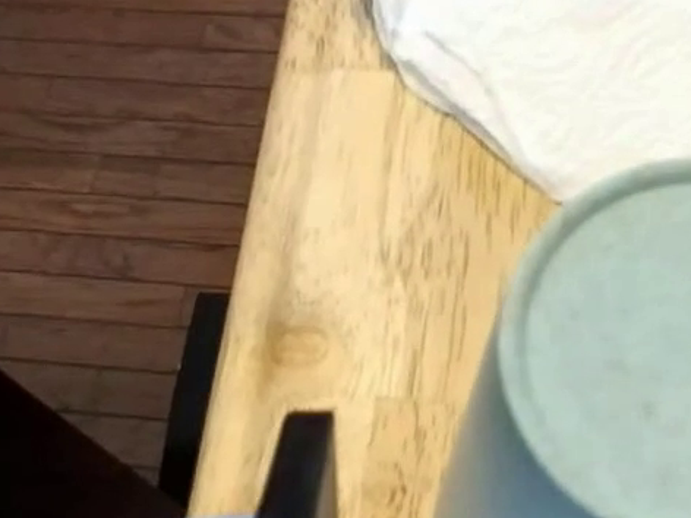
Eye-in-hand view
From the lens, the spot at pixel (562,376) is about 5.0 in away.
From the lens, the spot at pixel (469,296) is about 10.8 in away.
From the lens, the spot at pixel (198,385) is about 44.5 in away.
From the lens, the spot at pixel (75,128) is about 57.3 in away.
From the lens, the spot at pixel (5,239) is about 55.1 in away.
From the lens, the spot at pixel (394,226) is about 11.2 in away.
